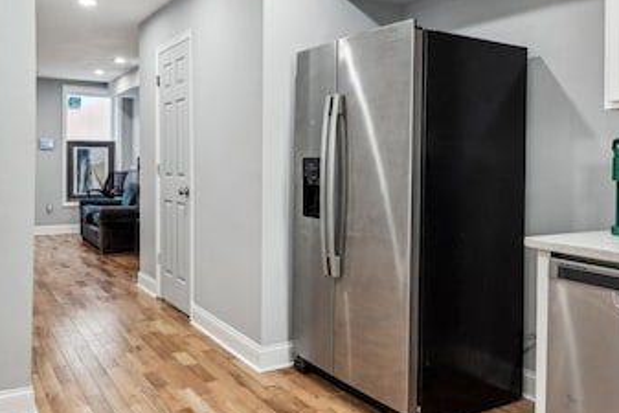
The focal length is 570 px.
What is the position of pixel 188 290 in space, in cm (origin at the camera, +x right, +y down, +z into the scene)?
(-93, 62, 437)

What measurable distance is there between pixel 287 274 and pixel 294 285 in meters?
0.09

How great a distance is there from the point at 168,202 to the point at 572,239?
3.34 m

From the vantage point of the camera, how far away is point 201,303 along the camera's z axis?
414cm

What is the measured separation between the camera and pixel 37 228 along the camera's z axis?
29.8 ft

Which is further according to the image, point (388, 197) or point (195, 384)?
point (195, 384)

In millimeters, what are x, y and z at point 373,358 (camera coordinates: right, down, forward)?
(295, 706, 2817)

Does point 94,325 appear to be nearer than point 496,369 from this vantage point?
No

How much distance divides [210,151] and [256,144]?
68 cm

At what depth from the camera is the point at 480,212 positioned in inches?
111

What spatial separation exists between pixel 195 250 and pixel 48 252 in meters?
4.17

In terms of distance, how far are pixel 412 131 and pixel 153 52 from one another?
3.28 metres

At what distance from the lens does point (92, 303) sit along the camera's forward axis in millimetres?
4835

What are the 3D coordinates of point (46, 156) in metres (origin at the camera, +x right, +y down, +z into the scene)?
(-4.41, -0.84, 9.24)

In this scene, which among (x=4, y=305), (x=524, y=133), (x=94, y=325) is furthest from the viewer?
(x=94, y=325)

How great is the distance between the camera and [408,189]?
2567mm

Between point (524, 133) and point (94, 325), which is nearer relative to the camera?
point (524, 133)

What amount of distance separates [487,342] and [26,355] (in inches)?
86.1

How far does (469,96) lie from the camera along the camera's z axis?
272 centimetres

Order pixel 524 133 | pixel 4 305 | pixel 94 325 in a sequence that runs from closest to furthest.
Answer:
pixel 4 305 → pixel 524 133 → pixel 94 325

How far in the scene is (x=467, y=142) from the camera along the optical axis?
2.73 meters

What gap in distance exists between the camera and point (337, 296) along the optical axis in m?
3.03

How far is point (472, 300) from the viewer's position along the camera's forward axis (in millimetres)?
2827
